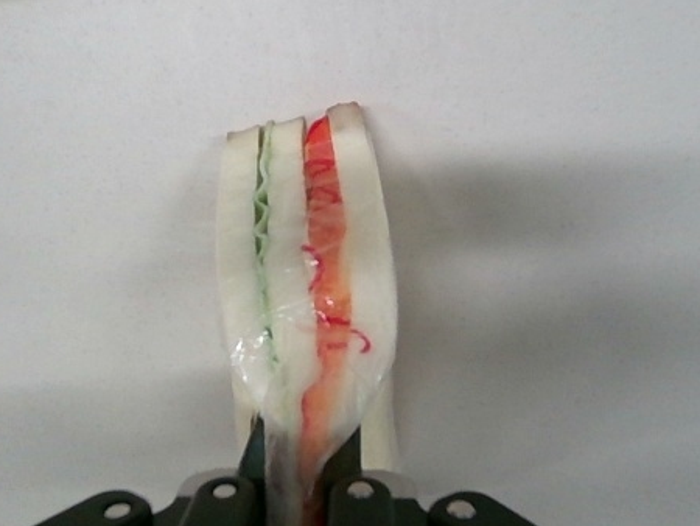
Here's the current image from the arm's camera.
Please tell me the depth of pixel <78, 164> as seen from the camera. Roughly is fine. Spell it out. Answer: Twenty-one centimetres
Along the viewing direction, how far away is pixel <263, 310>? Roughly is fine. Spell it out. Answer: Sixteen centimetres
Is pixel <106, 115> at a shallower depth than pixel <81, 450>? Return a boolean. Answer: True
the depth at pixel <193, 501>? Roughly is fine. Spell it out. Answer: Twelve centimetres
